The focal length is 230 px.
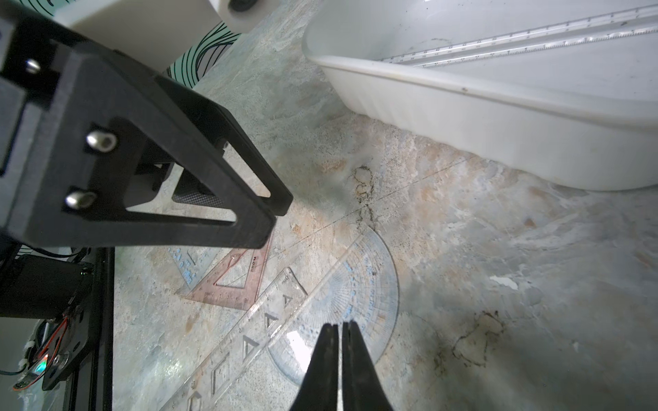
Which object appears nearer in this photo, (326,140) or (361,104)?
(361,104)

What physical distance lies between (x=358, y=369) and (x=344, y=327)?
0.071 ft

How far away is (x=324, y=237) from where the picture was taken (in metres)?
0.167

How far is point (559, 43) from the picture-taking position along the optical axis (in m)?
0.140

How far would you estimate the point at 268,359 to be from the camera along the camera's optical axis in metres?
0.151

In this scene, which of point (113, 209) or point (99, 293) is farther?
point (99, 293)

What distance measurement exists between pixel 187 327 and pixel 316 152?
18.0 cm

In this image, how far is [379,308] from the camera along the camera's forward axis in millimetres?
133

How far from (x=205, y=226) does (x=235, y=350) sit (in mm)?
110

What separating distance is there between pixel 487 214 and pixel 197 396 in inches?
8.73

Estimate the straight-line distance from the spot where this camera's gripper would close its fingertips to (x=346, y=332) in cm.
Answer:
1.1

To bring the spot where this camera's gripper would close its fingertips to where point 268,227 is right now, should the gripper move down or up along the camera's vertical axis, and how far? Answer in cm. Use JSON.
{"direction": "up", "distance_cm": 4.0}

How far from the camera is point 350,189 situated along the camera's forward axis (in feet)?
0.567

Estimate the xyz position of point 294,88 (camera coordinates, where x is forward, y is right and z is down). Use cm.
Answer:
(26.6, -4.6, -12.3)

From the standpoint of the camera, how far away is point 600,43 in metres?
0.129

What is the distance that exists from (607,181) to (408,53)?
0.526 feet

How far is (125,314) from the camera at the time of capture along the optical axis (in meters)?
0.250

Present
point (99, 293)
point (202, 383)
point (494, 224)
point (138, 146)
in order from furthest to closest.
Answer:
point (99, 293)
point (202, 383)
point (494, 224)
point (138, 146)

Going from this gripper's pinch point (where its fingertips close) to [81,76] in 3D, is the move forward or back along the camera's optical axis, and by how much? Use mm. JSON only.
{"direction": "back", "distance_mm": 24}

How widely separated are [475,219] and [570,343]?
0.060 meters

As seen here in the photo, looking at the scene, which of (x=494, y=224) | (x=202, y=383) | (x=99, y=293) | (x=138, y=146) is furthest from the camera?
(x=99, y=293)

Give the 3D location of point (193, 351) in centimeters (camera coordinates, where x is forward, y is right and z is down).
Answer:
(18.3, -11.2, 11.0)

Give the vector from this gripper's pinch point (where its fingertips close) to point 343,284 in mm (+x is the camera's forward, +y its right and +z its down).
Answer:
(52, 5, -2)

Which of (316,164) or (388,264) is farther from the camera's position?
(316,164)

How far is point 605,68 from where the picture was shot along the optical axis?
0.124 metres

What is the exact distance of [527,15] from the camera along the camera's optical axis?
16.0 cm

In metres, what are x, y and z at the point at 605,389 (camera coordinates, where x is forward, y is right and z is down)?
(0.087, 0.102, 0.066)
